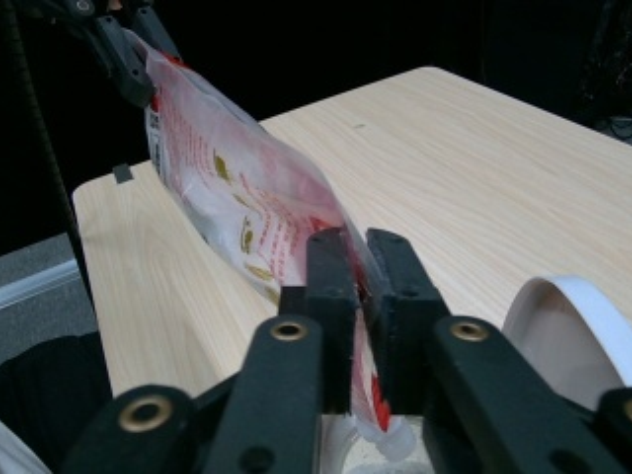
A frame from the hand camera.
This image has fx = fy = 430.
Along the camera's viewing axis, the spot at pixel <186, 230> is 0.47 m out.
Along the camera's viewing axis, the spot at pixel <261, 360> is 0.06 m out.
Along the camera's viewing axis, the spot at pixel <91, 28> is 0.20 m out.
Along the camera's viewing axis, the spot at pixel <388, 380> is 0.08 m out.
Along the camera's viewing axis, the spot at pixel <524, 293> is 0.16 m out.
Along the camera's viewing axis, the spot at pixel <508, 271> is 0.38 m out.
